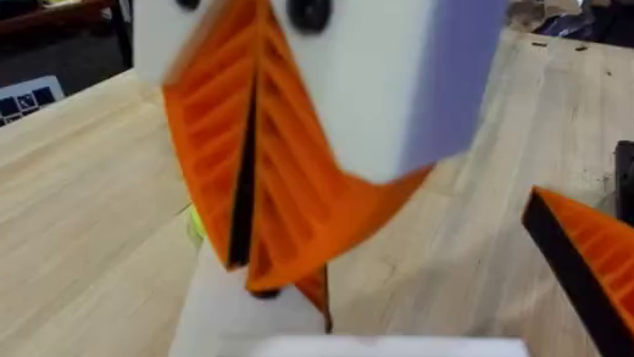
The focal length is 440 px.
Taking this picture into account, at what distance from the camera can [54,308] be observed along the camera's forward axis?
0.346m

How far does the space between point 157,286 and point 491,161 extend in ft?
1.246

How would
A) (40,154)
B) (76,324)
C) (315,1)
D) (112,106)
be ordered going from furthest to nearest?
1. (112,106)
2. (40,154)
3. (76,324)
4. (315,1)

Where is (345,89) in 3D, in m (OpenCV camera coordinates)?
(0.006, -0.018, 0.090)

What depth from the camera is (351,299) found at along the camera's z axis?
35.3cm

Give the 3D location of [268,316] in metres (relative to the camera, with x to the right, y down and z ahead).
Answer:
(-0.013, 0.037, 0.120)

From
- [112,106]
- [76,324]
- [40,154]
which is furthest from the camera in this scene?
[112,106]

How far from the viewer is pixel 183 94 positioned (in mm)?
139

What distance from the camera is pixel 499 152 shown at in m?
0.527

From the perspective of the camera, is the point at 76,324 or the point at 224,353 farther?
the point at 76,324

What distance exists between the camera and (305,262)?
0.398ft

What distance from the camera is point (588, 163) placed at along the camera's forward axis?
509 mm

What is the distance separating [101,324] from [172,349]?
26.4cm

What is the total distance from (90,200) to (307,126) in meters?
0.414

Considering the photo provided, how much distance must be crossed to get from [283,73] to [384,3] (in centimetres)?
3.8

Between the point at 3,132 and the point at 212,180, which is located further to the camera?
the point at 3,132

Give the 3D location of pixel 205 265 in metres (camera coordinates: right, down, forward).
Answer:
(-0.037, 0.029, 0.148)

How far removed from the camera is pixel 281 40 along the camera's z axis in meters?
0.110

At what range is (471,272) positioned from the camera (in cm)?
37.6

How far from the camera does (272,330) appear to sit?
11.5cm

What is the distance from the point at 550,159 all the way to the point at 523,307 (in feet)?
0.782

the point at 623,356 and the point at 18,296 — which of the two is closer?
the point at 623,356

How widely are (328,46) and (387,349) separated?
65 millimetres
